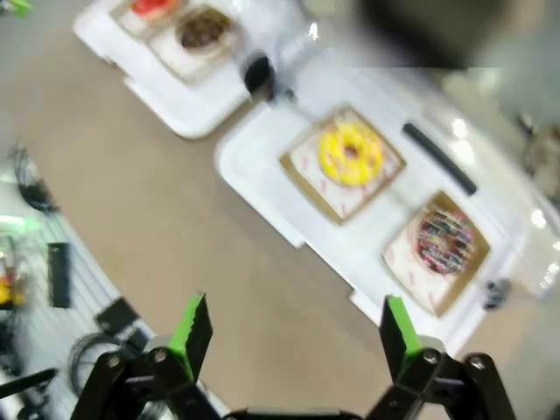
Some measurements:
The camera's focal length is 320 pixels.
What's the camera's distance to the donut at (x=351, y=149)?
43.9 cm.

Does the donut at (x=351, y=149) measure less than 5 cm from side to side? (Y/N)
N

